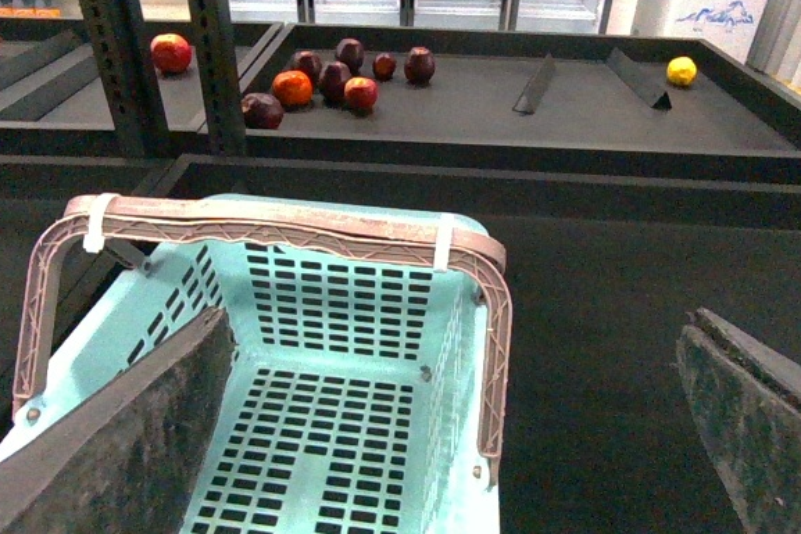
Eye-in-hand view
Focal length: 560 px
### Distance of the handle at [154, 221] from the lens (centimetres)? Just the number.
32.8

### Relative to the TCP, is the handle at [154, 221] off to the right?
nope

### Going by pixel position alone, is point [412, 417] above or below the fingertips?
below

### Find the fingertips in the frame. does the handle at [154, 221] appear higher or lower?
higher

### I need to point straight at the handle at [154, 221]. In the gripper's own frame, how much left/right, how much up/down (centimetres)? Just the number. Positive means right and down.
(-15.6, 10.2)

